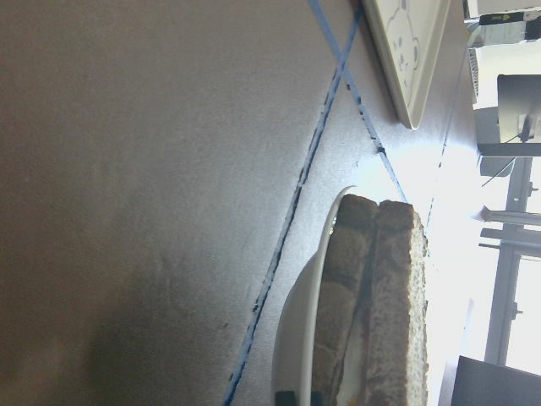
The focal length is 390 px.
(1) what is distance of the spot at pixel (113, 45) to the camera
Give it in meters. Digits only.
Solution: 0.143
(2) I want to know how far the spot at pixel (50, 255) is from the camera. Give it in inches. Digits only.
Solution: 5.2
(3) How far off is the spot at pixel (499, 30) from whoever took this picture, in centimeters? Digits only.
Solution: 90.8
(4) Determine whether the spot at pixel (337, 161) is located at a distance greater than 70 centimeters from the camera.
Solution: no
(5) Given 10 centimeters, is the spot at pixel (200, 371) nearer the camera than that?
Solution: no
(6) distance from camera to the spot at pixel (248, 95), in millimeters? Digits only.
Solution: 211
